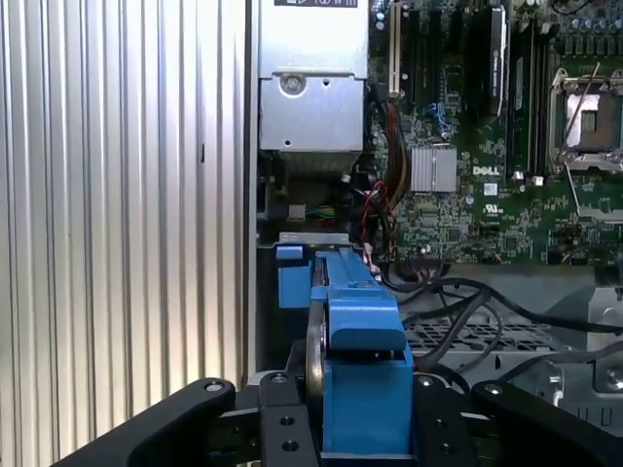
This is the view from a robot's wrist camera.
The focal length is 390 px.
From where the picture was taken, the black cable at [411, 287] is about 37.4 cm away.
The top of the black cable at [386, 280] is 2.7 cm above the work surface.
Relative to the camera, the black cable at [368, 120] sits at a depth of 36.0 cm.
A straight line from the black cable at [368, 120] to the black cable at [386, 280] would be 15.5 cm long.
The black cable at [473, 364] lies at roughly 30.6 cm from the camera.
